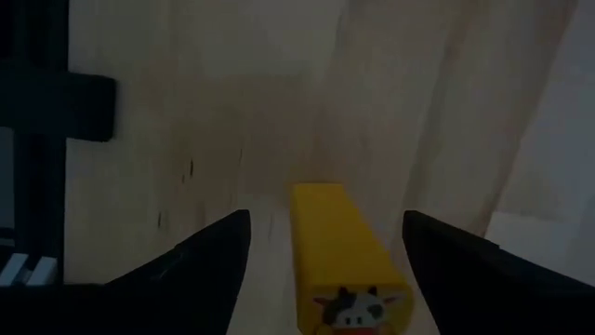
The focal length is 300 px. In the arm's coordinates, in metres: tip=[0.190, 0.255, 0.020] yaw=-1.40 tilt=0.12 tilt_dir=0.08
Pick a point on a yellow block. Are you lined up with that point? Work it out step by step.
Yellow block: at (344, 247)
Where the gripper would land: (328, 220)
Offset right in the image ≈ 0.001 m
Offset up in the image ≈ 0.006 m (measured parallel to the ground, though from here the point appears below the landing spot)
Image right, in the arm's axes = (cos(yaw), sin(yaw)) = (cos(-1.40), sin(-1.40)) = (0.170, -0.985)
Image up, in the arm's axes = (-sin(yaw), cos(yaw)) = (0.985, 0.170)
Move = offset right · image right + offset up · image up = 0.001 · (0.170, -0.985) + 0.006 · (0.985, 0.170) = (0.006, 0.000) m
Goal = tip + move = (0.190, 0.255) + (0.006, 0.000) = (0.196, 0.255) m
Length of the move = √(0.006² + 0.000²) = 0.006 m
Lined up (within 0.02 m)? 0.006 < 0.02, so yes
